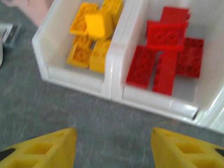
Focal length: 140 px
camera-to-red legos at (x=166, y=57) distance: 190 mm
estimated depth of the point at (x=90, y=161): 199 mm
the point at (x=116, y=33) vs the point at (x=145, y=52) nearer: the point at (x=116, y=33)
depth to the point at (x=14, y=72): 273 mm
the point at (x=33, y=37) vs the point at (x=113, y=54) nearer: the point at (x=113, y=54)
